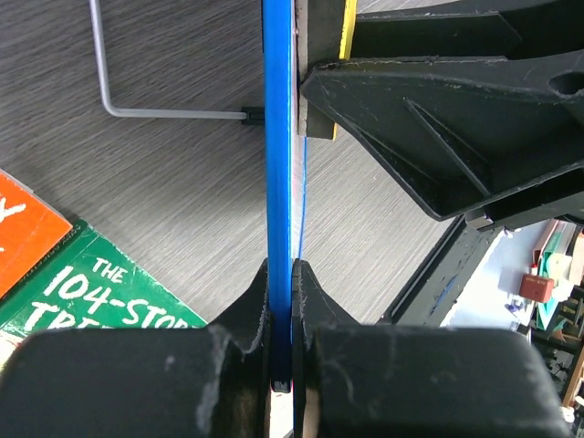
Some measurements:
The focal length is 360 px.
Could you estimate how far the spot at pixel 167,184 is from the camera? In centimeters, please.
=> It's roughly 23.8 cm from the lens.
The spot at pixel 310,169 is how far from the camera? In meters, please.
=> Maybe 0.325 m.
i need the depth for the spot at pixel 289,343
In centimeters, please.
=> Depth: 9.7 cm.
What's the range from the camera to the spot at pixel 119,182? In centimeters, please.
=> It's roughly 21.7 cm from the lens.
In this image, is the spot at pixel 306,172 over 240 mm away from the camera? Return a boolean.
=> true
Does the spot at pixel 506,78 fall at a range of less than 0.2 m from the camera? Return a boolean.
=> true
